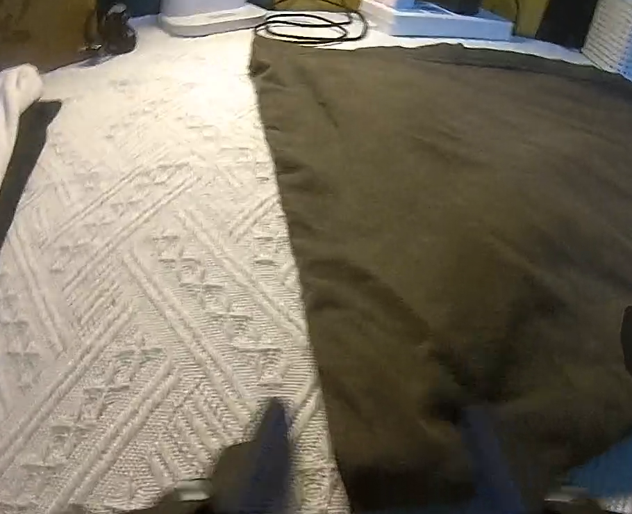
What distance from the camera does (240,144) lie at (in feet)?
0.74

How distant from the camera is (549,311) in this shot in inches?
5.36

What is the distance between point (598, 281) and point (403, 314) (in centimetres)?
9.2

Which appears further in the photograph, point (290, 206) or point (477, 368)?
point (290, 206)

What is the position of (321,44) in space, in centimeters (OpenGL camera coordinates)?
(-0.1, 19.4, -35.7)

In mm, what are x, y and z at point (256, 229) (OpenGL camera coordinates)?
(-25, 12, -179)

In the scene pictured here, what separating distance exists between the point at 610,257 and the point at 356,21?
0.38 meters

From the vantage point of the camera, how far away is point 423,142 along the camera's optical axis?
203 mm

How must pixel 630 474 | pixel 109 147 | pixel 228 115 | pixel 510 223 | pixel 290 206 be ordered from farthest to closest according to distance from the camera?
pixel 228 115, pixel 109 147, pixel 290 206, pixel 510 223, pixel 630 474

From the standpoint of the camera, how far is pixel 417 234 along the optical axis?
0.16 meters

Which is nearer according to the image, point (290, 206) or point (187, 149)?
point (290, 206)

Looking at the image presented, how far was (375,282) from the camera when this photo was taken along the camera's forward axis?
14.7 cm

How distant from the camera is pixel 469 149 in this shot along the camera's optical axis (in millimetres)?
205

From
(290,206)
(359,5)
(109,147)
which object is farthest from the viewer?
(359,5)

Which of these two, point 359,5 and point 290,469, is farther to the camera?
point 359,5

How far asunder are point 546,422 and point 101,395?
0.14 metres

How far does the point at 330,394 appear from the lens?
124 mm

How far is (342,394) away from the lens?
122 mm

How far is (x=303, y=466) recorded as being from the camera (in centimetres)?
11.3

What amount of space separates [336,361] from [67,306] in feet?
0.35

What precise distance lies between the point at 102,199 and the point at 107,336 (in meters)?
0.08

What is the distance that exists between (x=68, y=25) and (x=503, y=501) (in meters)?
0.43

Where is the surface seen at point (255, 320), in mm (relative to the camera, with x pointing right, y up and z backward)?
(-21, -22, -148)
